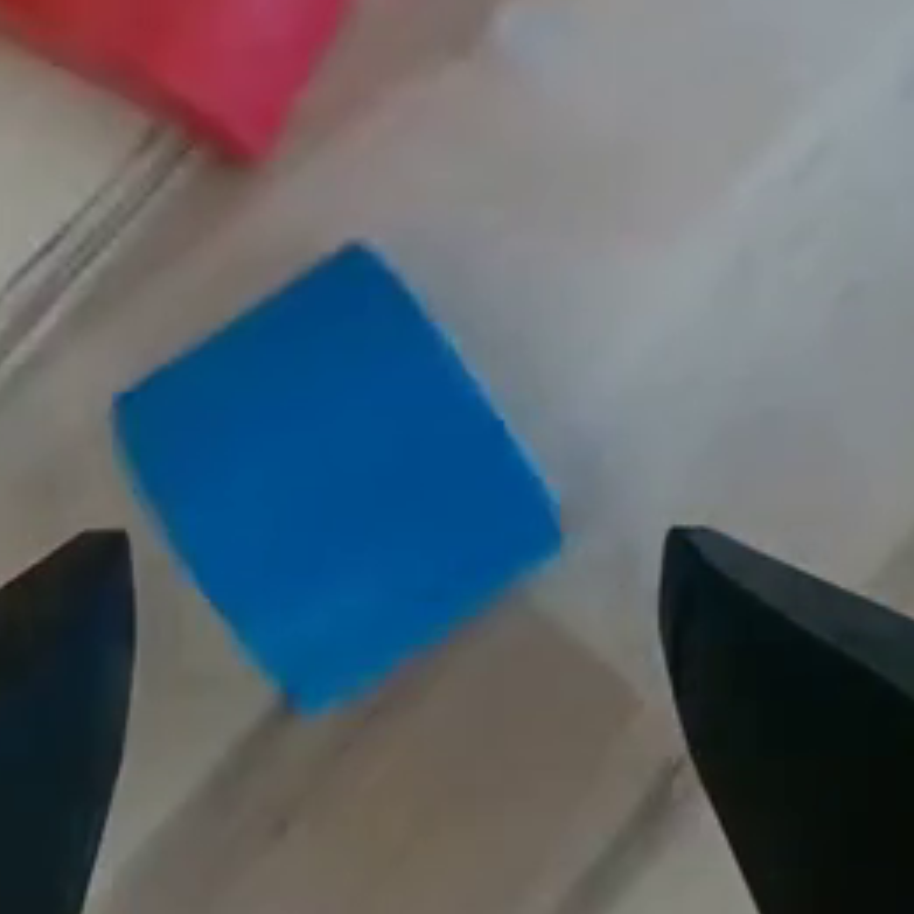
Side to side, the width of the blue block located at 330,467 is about 3 cm.
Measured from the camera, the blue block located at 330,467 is 11 cm away.
